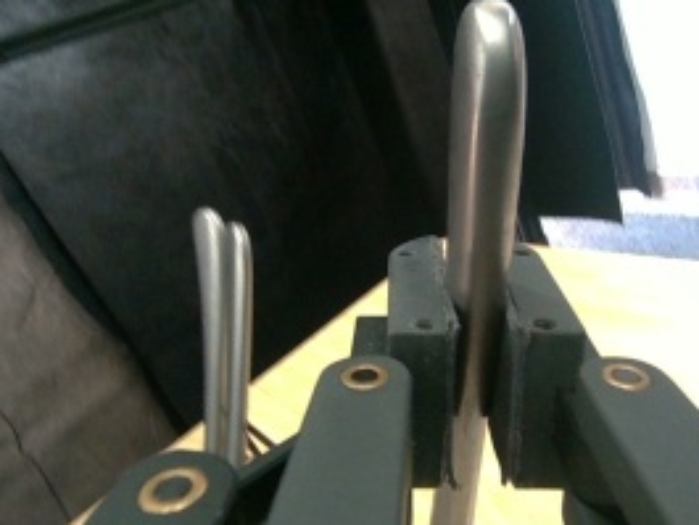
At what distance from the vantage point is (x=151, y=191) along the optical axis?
1.210 metres

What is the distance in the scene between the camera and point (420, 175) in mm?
1604

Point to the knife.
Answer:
[484, 175]

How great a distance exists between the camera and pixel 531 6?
50.19 inches

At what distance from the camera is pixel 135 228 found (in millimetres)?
1207

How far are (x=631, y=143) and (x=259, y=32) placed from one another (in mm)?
1271

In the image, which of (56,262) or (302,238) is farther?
(302,238)

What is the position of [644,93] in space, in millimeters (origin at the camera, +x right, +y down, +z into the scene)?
(943, -540, 1726)

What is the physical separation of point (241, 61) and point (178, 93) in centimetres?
15.6

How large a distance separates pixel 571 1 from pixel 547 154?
1.267 ft

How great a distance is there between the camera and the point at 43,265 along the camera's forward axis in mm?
1138

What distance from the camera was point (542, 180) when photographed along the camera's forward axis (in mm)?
1515

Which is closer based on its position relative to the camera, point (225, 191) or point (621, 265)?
point (621, 265)

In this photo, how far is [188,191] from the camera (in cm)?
124.6

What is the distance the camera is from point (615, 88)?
1765mm

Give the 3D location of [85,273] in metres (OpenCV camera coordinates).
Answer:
(-0.509, 0.020, 1.178)

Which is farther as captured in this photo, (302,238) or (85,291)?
(302,238)

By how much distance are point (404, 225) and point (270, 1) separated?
2.156 ft
